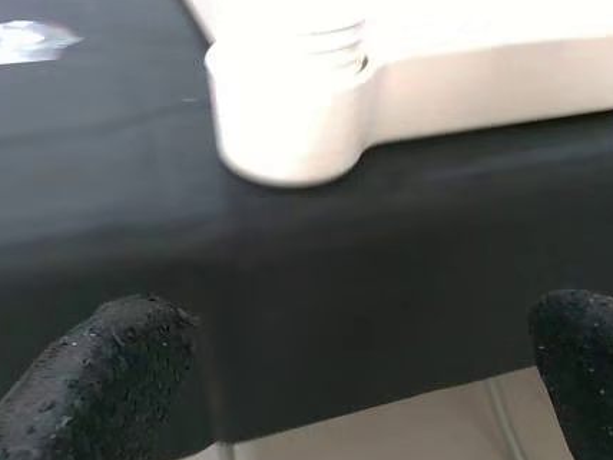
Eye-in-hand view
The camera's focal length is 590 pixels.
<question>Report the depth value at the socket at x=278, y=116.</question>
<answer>That's 19.8 centimeters.</answer>
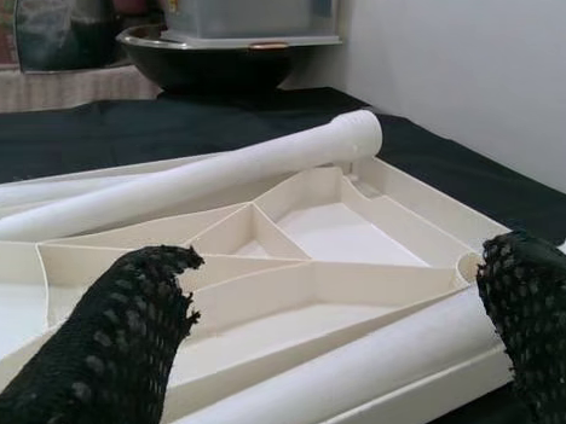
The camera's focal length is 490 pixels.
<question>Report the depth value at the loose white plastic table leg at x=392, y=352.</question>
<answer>That's 20.9 centimeters.</answer>
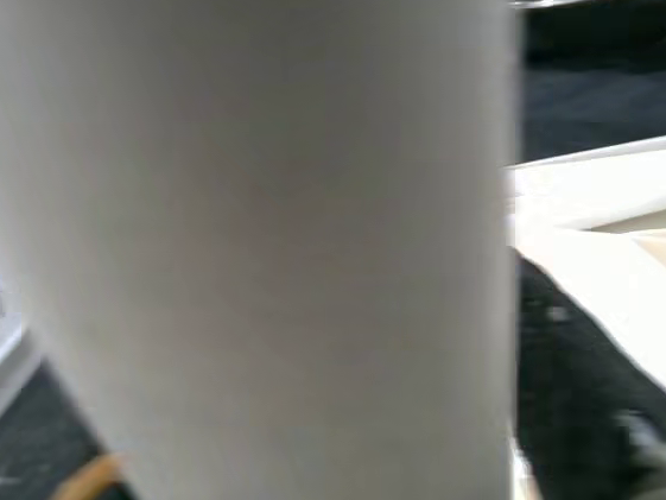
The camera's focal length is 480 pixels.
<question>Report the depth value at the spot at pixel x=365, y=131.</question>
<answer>That's 4.7 centimeters.</answer>
